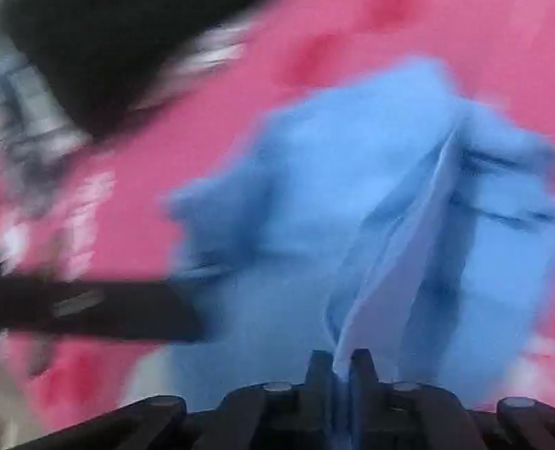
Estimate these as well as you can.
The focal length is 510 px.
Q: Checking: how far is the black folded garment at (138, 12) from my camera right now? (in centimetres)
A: 46.0
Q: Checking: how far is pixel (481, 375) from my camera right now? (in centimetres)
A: 16.8
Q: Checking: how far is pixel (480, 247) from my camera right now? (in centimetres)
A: 18.0
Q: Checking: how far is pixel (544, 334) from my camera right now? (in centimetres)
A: 17.6
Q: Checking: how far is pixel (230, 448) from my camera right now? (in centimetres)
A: 7.1
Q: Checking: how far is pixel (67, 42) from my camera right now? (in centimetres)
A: 47.2
